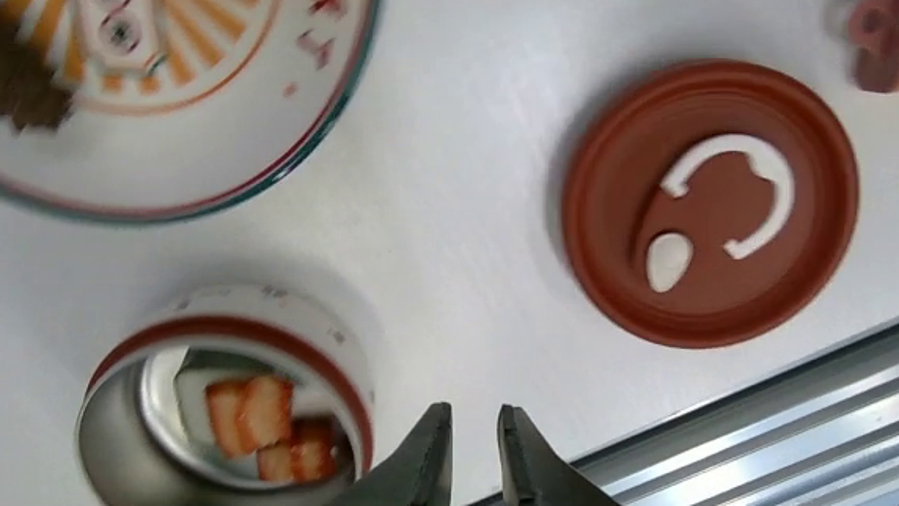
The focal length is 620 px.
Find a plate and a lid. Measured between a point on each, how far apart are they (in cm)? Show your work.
Plate: at (253, 84), depth ≈ 22.7 cm
Lid: at (711, 200), depth ≈ 25.5 cm
Offset across the image ≈ 18.5 cm
Depth offset = 25.5 − 22.7 = 2.8 cm
Total distance = √(offset across the image² + depth offset²) = √(18.5² + 2.8²) = 18.7 cm
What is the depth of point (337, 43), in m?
0.216
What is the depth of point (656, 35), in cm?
24.0
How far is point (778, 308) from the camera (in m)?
0.279
